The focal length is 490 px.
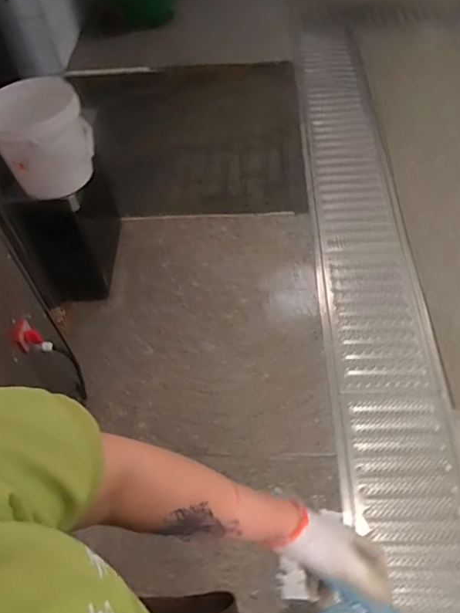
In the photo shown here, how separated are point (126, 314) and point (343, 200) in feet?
3.383

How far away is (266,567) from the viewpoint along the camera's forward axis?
48.94 inches

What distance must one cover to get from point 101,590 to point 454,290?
1.746 meters

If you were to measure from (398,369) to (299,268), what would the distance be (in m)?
0.527

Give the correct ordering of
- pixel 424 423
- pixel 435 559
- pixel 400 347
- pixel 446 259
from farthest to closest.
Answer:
1. pixel 446 259
2. pixel 400 347
3. pixel 424 423
4. pixel 435 559

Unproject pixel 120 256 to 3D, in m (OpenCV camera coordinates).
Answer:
(-0.455, -0.208, 2.034)

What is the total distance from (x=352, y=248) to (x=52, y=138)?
1.164 meters

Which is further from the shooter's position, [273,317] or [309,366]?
[273,317]

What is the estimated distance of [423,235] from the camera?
194.0 cm

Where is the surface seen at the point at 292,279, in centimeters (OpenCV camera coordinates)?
(23.6, -10.4, 185.8)

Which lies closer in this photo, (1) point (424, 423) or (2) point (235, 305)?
(1) point (424, 423)

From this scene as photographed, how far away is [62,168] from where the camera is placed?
4.296 feet

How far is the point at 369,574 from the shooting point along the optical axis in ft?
1.587

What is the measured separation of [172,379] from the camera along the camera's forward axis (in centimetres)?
162.4

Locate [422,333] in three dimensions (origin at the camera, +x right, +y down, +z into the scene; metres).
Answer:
(0.638, 0.088, 1.649)

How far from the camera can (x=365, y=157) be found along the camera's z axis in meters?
2.264

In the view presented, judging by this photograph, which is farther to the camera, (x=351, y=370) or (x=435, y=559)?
(x=351, y=370)

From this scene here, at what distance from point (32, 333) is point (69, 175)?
0.461 meters

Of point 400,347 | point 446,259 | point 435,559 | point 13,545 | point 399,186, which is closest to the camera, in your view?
point 13,545

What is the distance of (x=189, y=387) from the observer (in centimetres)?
159.5

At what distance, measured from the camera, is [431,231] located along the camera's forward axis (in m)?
1.964

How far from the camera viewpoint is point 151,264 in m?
2.053

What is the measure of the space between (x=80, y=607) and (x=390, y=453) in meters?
1.334
